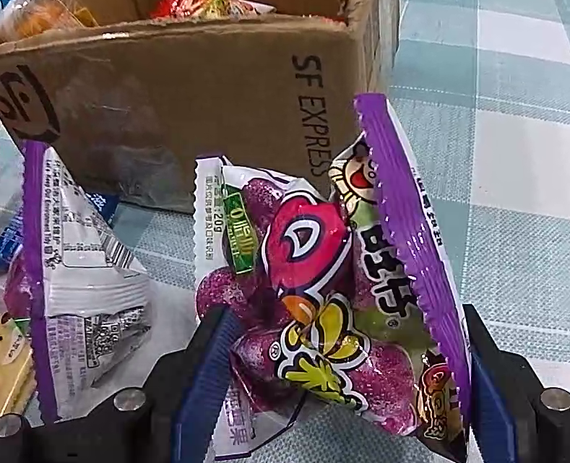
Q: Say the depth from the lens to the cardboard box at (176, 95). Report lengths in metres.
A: 0.156 metres.
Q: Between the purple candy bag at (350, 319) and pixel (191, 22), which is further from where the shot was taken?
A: Pixel (191, 22).
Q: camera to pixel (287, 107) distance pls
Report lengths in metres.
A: 0.146 metres.
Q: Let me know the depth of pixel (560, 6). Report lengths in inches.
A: 12.9 inches.
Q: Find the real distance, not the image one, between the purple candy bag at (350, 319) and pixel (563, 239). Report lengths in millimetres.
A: 144 millimetres.
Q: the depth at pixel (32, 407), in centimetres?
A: 17.2 centimetres.
